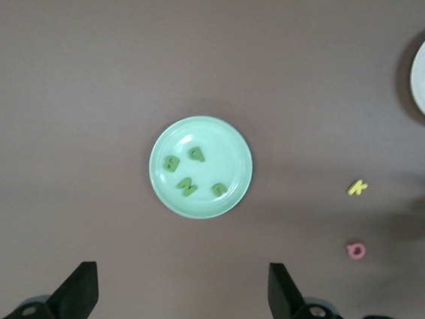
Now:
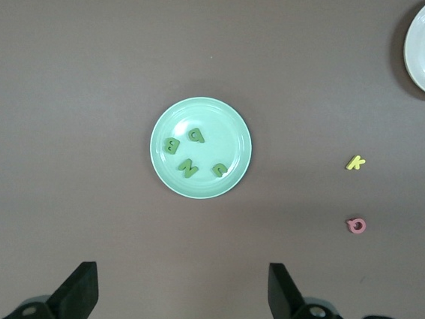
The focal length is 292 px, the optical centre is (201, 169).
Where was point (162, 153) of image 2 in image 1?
[161, 171]
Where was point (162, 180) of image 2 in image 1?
[160, 198]
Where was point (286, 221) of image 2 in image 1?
[285, 243]
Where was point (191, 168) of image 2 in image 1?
[190, 187]
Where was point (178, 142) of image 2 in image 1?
[178, 160]
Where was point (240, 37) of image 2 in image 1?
[244, 56]
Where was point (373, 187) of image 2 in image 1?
[374, 212]
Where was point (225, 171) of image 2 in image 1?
[224, 191]
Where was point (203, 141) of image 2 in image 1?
[203, 160]
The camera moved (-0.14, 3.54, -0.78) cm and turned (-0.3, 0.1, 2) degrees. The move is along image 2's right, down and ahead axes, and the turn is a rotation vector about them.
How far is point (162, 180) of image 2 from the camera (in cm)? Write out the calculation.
In image 1: (160, 198)
Lens distortion: small
Corrected for the turn = (160, 198) rotated by (0.3, -0.1, -2) degrees = (161, 198)
Disparity in y = 198 - 180 = 18 px
Pixels from centre = 198 - 169 = 29 px
Depth = (focal length * move down - pixels from centre * move ahead) / disparity = (292 * 3.54 - 29 * (-0.78)) / 18 = (1033.68 - (-22.62)) / 18 = 1056.3 / 18 = 58.7 cm
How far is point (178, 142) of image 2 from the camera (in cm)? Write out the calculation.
In image 1: (178, 160)
Lens distortion: small
Corrected for the turn = (178, 160) rotated by (0.3, -0.1, -2) degrees = (177, 159)
Disparity in y = 159 - 142 = 17 px
Pixels from centre = 159 - 169 = -10 px
Depth = (focal length * move down - pixels from centre * move ahead) / disparity = (292 * 3.54 - (-10) * (-0.78)) / 17 = (1033.68 - 7.8) / 17 = 1025.88 / 17 = 60.3 cm
